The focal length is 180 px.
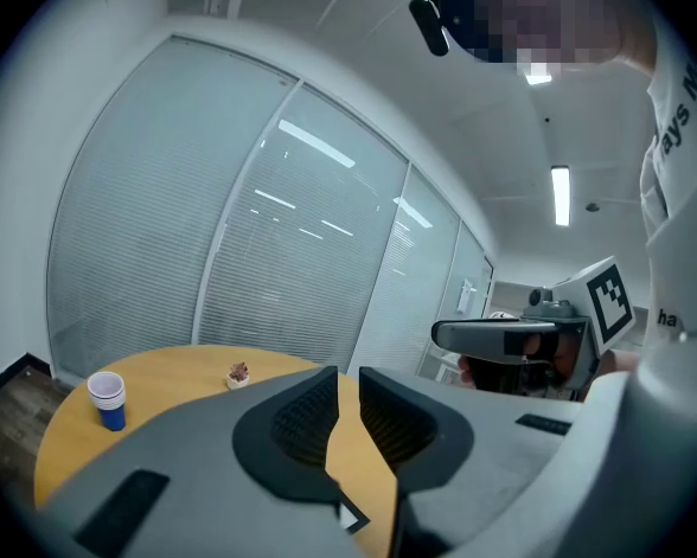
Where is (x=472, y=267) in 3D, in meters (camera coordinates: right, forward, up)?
(1.902, 2.411, 0.187)

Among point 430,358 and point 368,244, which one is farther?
point 430,358

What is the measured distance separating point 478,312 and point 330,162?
135.97 inches

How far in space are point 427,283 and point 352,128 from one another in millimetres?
1588

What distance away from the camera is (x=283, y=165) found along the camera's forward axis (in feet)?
3.068

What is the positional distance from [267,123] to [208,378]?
4.279 ft

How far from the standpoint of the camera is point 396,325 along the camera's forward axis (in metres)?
1.618

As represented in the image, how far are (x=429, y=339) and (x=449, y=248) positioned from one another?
1.135m

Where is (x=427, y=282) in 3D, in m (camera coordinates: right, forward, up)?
(0.832, 1.790, -0.037)

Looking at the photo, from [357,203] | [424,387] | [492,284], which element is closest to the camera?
[424,387]

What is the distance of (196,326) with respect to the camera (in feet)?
2.599

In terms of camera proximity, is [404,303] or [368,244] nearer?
[368,244]

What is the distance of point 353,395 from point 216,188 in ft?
3.916

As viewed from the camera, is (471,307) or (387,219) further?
(471,307)

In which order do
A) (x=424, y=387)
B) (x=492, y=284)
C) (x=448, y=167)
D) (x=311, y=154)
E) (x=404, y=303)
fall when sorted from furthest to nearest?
(x=492, y=284), (x=448, y=167), (x=404, y=303), (x=311, y=154), (x=424, y=387)

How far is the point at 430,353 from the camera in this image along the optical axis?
80.44 inches

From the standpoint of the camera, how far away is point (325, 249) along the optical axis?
45.68 inches

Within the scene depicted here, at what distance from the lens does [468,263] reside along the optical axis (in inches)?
91.07

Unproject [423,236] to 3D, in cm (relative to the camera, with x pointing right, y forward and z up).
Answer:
(74.5, 166.6, 42.6)

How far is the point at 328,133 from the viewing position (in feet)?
3.409

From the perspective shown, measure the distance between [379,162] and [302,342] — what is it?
1496 mm

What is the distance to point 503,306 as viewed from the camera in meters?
3.468

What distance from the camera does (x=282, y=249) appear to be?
1.019 meters
